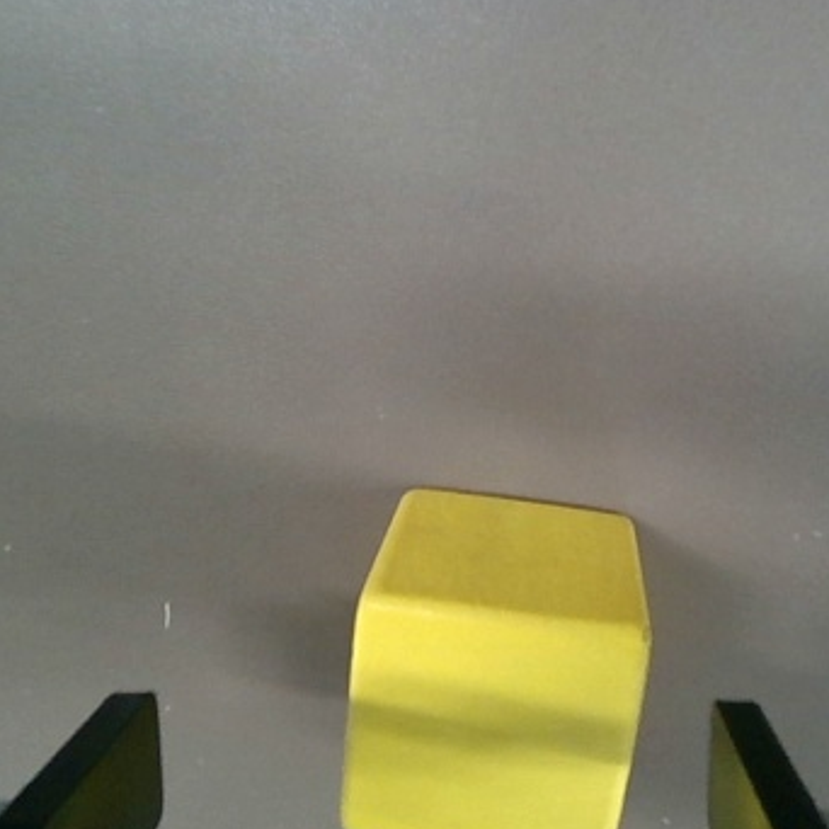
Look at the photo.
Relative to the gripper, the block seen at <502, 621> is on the right.
